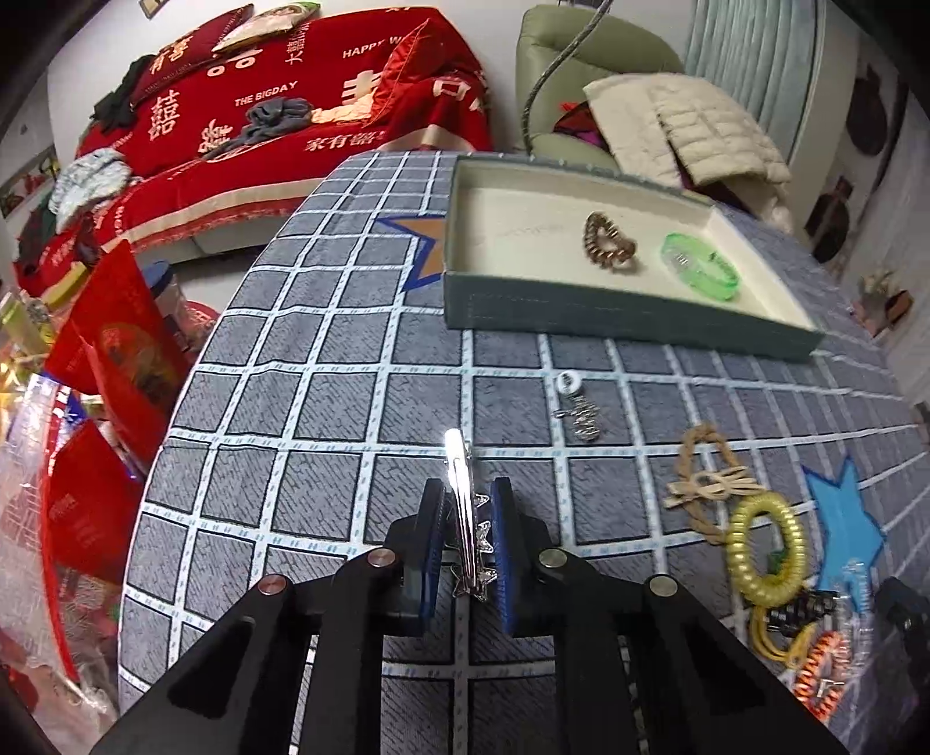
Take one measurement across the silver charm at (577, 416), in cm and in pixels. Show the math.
Real size ≈ 3.4 cm
Edges: (556, 377), (592, 441)
Size in the image = √((592 - 556)² + (441 - 377)²) = 73 px
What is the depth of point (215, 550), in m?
0.108
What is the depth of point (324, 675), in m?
0.043
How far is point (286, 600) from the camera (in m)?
0.062
